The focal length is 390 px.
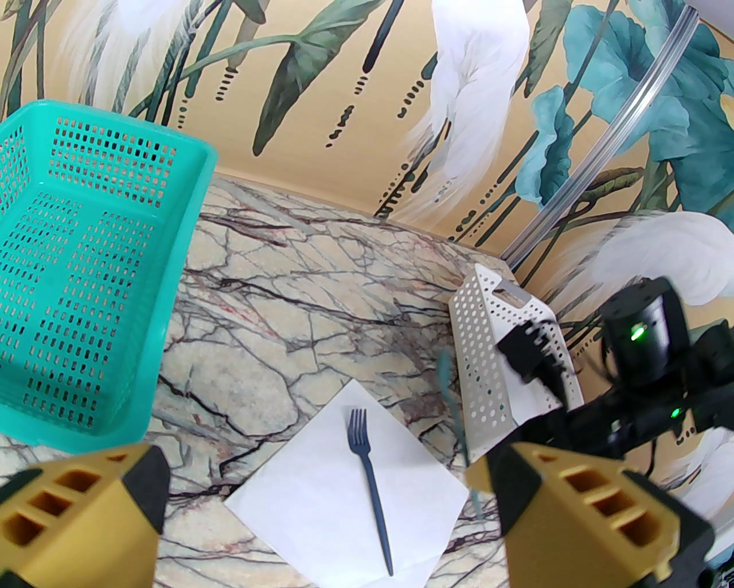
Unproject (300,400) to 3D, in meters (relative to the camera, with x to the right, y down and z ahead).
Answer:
(-0.032, 0.115, 0.363)

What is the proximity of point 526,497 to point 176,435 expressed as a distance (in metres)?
0.28

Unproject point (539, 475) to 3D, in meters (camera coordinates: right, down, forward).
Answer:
(0.047, 0.044, 0.068)

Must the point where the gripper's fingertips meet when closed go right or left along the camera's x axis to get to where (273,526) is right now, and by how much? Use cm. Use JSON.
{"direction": "left", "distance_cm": 4.4}

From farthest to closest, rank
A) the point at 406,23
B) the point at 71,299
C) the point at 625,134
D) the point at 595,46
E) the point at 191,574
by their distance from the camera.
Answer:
the point at 625,134 → the point at 595,46 → the point at 406,23 → the point at 71,299 → the point at 191,574

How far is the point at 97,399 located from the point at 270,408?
0.16 m

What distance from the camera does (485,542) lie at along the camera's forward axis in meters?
0.33

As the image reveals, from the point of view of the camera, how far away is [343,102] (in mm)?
530

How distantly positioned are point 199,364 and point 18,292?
200 millimetres

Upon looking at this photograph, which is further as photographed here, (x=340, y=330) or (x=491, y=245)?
(x=491, y=245)

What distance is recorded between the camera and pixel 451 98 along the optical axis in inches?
21.87

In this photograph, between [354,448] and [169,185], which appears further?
[169,185]

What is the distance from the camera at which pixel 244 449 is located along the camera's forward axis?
301 mm

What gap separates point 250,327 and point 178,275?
0.487 feet

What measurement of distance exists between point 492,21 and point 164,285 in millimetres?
587

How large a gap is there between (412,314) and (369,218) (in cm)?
20.7

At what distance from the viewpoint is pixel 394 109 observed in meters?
0.56

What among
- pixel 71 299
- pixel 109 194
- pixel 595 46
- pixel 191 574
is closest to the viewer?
pixel 191 574

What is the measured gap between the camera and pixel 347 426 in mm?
365

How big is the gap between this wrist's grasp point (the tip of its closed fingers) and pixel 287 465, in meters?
0.25

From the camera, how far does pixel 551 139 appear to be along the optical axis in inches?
25.66

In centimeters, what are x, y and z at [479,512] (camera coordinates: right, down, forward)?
(16.8, 26.5, 35.5)

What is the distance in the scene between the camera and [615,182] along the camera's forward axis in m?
0.66

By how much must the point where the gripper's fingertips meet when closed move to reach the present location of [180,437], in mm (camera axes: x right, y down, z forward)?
(-122, 83, 188)

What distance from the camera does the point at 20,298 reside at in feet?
0.87

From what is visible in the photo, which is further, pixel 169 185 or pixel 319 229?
pixel 319 229

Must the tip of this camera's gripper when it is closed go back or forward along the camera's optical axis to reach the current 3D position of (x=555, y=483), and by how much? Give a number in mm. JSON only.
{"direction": "back", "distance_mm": 29}
